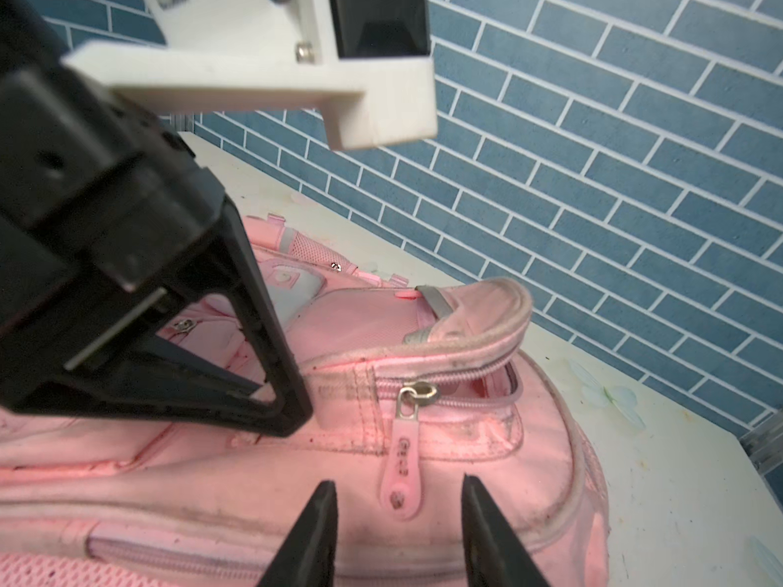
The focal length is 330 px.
Horizontally, is the gripper to the left or right of the bag at x=172, y=501 in the frame? -> Right
Toward which side of the frame must the bag at x=172, y=501 be moved to get to the metal zip slider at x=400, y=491? Say left or right. -> Right
If the gripper were moved 0.9 inches forward, would its fingertips stop short of the metal zip slider? Write 1 for yes and 0 for no. -> 0
